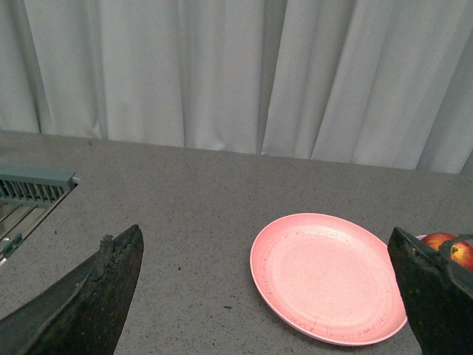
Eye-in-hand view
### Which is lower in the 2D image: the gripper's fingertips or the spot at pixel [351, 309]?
the spot at pixel [351, 309]

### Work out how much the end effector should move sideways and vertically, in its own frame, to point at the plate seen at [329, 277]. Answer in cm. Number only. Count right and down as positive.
(12.7, 27.0)

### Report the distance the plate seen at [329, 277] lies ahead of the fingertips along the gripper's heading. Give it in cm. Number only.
22.4

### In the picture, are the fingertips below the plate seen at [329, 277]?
no

